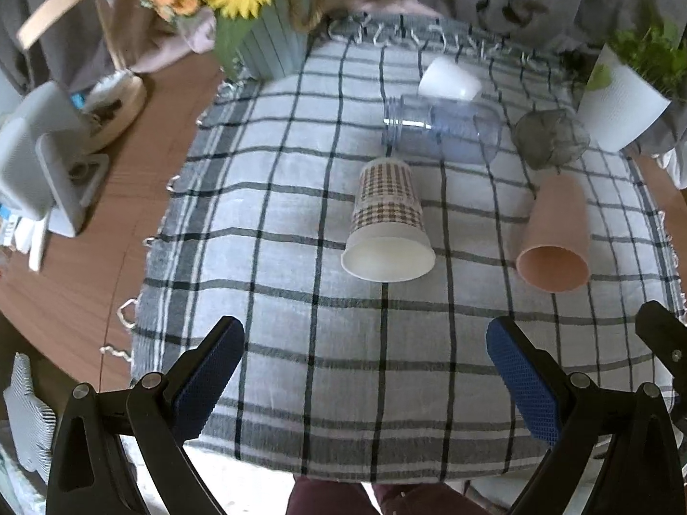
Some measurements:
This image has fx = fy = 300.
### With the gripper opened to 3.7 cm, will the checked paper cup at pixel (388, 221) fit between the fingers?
No

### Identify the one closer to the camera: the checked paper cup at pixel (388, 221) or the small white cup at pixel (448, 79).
The checked paper cup

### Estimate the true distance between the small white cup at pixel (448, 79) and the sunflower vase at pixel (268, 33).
23.4 cm

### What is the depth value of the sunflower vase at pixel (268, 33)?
29.9 cm

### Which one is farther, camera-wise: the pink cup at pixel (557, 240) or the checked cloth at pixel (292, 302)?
The checked cloth

